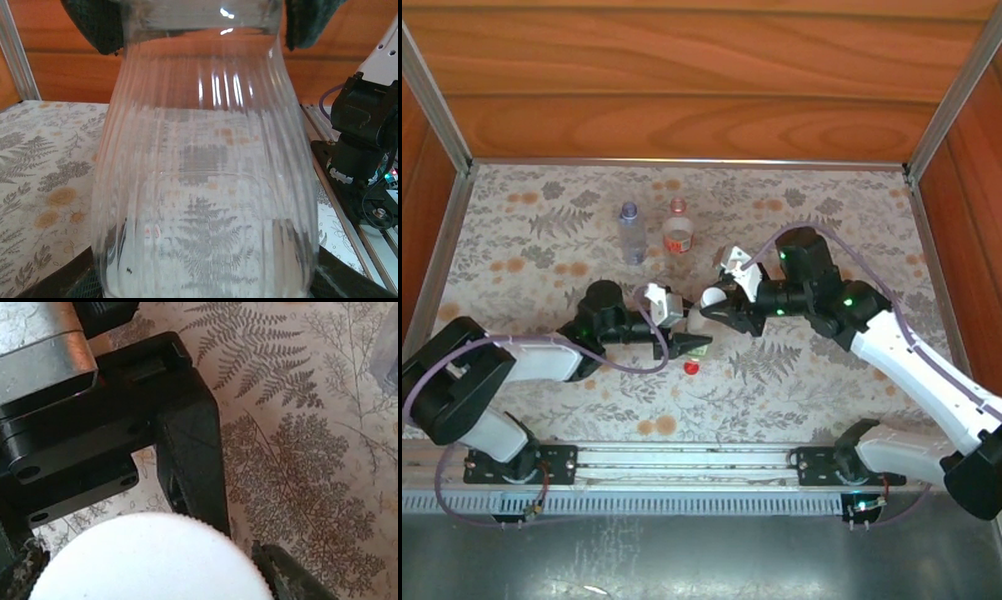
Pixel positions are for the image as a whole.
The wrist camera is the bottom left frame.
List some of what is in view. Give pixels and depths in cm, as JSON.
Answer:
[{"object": "white cap", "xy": [151, 596], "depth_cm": 7.4}]

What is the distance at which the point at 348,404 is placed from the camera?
40.3 centimetres

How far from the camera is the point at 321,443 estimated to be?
1.267ft

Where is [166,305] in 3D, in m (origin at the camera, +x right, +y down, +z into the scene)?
(-0.032, -0.143, 0.459)

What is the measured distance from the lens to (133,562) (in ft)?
0.25

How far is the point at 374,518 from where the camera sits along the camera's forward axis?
14.09 inches

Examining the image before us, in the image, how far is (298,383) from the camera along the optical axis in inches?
16.29

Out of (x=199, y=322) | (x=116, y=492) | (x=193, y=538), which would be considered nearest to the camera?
(x=193, y=538)

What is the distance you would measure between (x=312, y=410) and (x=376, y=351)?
6.7 cm

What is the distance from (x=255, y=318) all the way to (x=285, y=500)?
18.0 centimetres

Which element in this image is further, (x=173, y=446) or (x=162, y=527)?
(x=173, y=446)

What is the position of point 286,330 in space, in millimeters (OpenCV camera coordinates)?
(79, -110, 441)

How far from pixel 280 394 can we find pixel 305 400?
0.02m

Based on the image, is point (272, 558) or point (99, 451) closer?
point (272, 558)

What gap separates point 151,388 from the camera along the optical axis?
164 millimetres

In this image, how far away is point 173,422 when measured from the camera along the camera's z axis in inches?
6.41

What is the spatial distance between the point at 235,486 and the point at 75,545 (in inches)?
11.67

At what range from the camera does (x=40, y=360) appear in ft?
0.31
